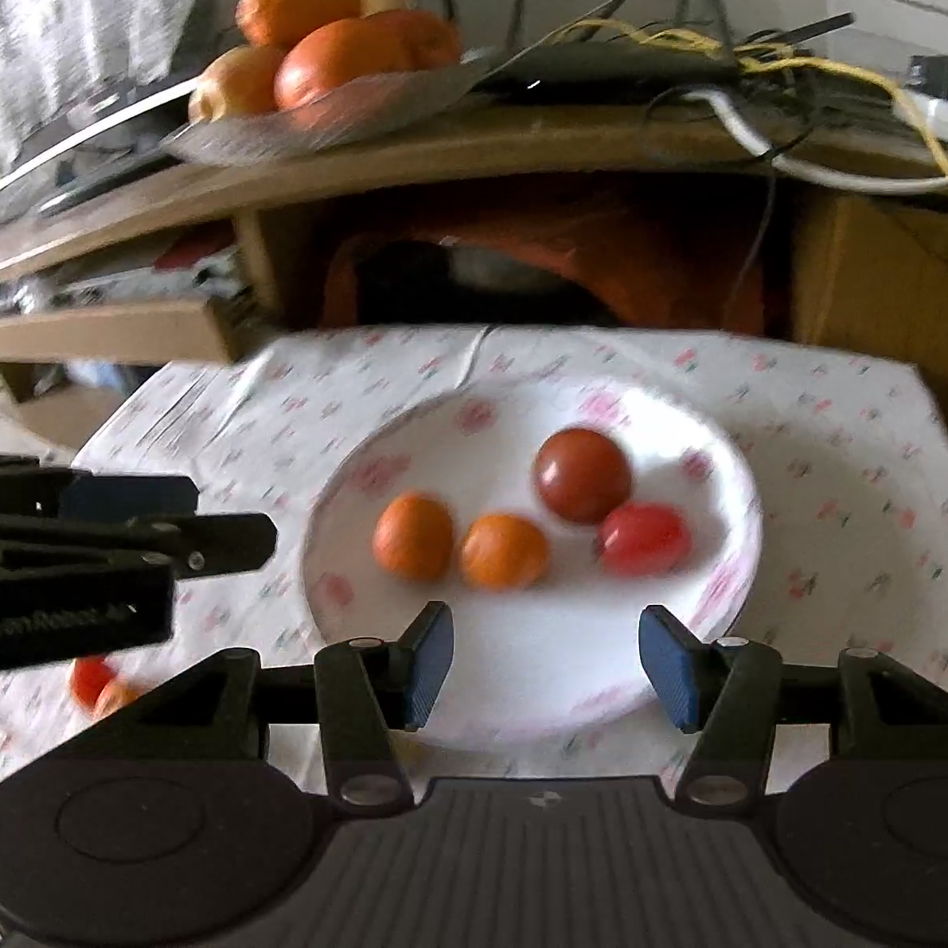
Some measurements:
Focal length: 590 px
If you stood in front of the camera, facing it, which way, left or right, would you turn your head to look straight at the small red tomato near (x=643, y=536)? left
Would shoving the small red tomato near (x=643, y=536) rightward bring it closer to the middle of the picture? no
